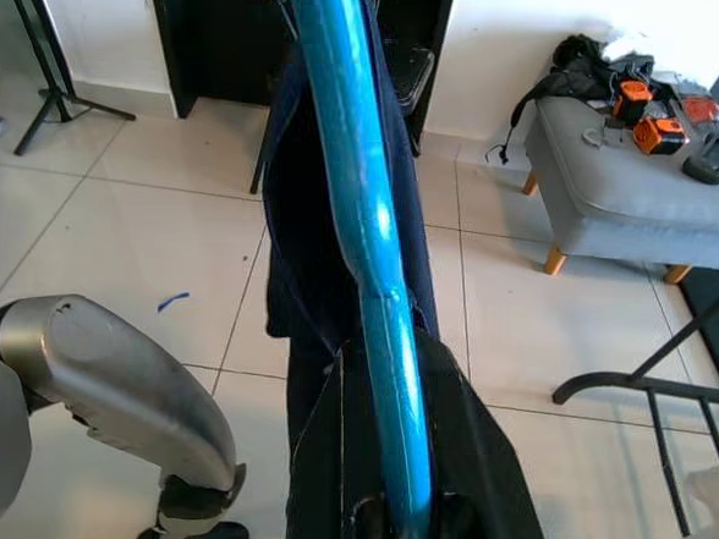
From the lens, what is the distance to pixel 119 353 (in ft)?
1.256

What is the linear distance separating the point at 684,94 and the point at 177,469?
1517 millimetres

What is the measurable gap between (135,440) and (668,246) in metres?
1.214

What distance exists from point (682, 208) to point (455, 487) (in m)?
1.246

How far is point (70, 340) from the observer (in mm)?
350

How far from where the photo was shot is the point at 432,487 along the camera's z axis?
0.065 metres

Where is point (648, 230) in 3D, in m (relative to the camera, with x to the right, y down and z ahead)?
(0.661, -0.089, 1.136)

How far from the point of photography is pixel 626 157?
1150 millimetres

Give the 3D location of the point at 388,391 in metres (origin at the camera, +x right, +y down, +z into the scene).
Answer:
(0.003, 0.015, 0.061)

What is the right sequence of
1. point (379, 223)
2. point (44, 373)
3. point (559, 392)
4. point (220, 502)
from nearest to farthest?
point (379, 223)
point (44, 373)
point (220, 502)
point (559, 392)

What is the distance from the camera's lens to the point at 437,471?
0.221 feet

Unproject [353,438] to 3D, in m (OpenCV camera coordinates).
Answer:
(-0.001, 0.024, 0.072)

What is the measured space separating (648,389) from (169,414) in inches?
38.03

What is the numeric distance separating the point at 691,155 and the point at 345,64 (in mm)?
1337

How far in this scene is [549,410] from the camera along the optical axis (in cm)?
110.5

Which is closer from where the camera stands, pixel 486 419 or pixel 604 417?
pixel 486 419

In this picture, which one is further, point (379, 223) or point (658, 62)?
point (658, 62)

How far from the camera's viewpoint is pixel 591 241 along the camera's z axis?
1183 millimetres

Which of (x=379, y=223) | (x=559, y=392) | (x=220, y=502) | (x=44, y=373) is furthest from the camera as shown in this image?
(x=559, y=392)

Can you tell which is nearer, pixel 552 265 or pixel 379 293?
pixel 379 293

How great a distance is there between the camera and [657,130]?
1.135 metres

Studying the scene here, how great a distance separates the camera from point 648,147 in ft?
3.775
